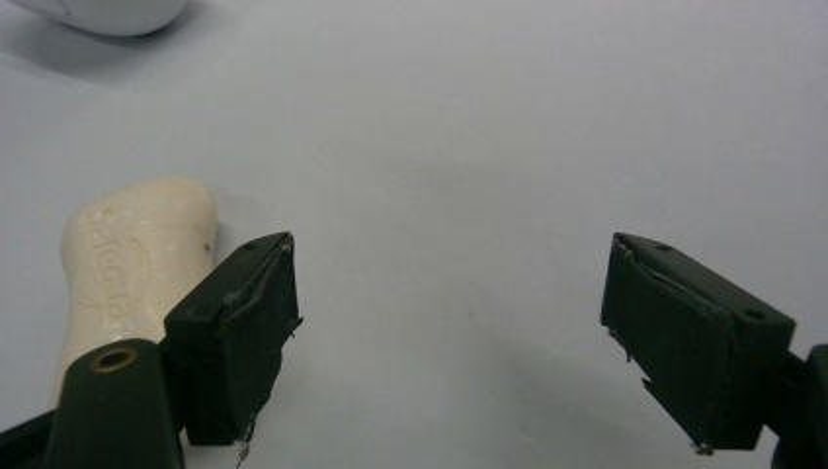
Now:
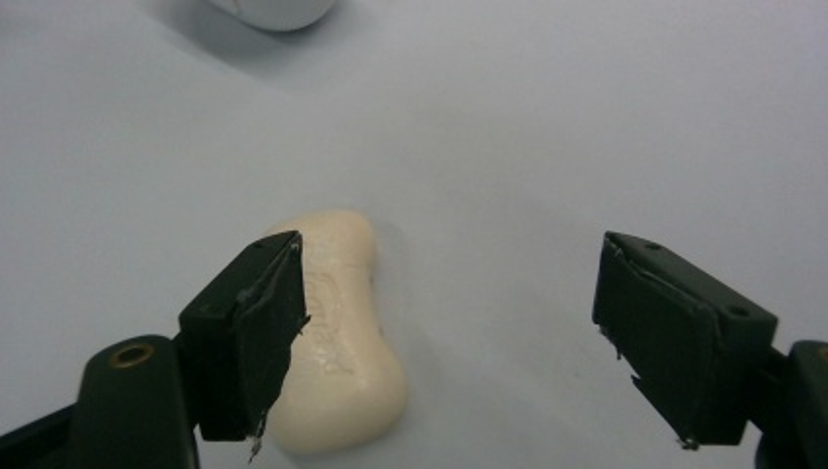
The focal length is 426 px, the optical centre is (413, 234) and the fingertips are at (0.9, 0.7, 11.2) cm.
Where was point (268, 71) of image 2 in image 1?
[113, 76]
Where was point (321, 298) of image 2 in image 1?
[124, 265]
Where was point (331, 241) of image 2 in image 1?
[143, 203]
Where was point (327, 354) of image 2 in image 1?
[123, 329]
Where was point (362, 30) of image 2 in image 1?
[222, 28]
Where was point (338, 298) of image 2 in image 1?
[146, 261]
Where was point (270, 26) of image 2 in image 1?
[113, 31]
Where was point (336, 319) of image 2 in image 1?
[141, 285]
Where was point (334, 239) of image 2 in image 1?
[149, 201]
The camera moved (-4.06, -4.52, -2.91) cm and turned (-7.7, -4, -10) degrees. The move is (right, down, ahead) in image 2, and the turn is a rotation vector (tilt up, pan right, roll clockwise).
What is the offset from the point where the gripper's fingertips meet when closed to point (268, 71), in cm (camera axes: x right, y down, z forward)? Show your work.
Same point in image 1: (113, 76)
Lens distortion: small
With the camera's turn undone = (113, 76) rotated by (7.7, 4, 10) degrees = (174, -34)
Shift in y = -34 - 71 = -105 px
Pixels from centre = -34 - 234 = -268 px
Depth = (focal length * move down - pixels from centre * move ahead) / shift = (426 * (-4.52) - (-268) * (-2.91)) / (-105) = (-1925.52 - 779.88) / (-105) = -2705.4 / (-105) = 25.8 cm
Right of the camera = (x - centre x) * depth / focal length = (268 - 413) * 25.8 / 426 = -8.8 cm
Down from the camera = (y - centre y) * depth / focal length = (71 - 234) * 25.8 / 426 = -9.9 cm
From the fingertips = (right, down, depth) - fingertips = (-8.8, -9.9, 25.8) - (0.9, 0.7, 11.2) = (-9.7, -10.6, 14.6) cm
Would the fingertips close on that exact spot? no
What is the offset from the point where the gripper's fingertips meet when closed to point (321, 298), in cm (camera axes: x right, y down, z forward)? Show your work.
Same point in image 1: (124, 265)
Lens distortion: small
With the camera's turn undone = (124, 265) rotated by (7.7, 4, 10) degrees = (168, 161)
Shift in x = 168 - 321 = -153 px
Pixels from centre = 168 - 413 = -245 px
Depth = (focal length * move right - pixels from centre * move ahead) / shift = (426 * (-4.06) - (-245) * (-2.91)) / (-153) = (-1729.56 - 712.95) / (-153) = -2442.51 / (-153) = 16.0 cm
Right of the camera = (x - centre x) * depth / focal length = (321 - 413) * 16.0 / 426 = -3.5 cm
Down from the camera = (y - centre y) * depth / focal length = (298 - 234) * 16.0 / 426 = 2.4 cm
From the fingertips = (right, down, depth) - fingertips = (-3.5, 2.4, 16.0) - (0.9, 0.7, 11.2) = (-4.4, 1.7, 4.8) cm
Would the fingertips close on that exact spot? no
